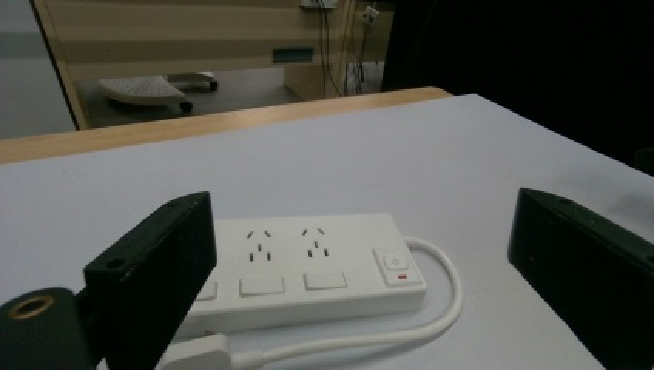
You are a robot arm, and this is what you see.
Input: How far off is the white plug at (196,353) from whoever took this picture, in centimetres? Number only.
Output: 17.5
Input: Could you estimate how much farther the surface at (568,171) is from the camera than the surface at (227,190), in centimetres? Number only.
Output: 13.3
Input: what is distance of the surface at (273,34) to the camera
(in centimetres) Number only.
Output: 149.2
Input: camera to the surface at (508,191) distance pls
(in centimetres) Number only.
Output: 41.4
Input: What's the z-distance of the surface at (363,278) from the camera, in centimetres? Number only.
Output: 24.5
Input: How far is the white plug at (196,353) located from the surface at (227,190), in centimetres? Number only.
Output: 19.3
